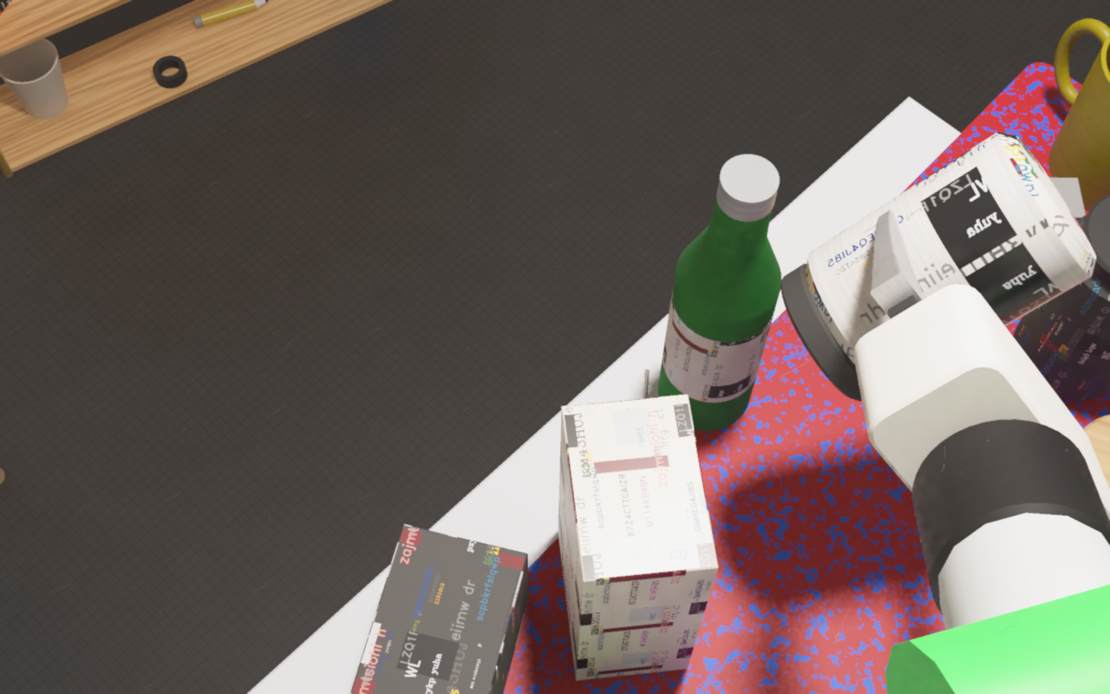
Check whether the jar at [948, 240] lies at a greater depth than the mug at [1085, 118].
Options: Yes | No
No
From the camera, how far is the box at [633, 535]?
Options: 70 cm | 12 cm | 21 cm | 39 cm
70 cm
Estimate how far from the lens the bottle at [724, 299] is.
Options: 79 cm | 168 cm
79 cm
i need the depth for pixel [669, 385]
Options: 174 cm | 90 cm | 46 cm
90 cm
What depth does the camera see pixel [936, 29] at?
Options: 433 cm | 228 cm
228 cm
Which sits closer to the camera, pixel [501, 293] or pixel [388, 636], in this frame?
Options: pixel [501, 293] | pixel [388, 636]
pixel [388, 636]
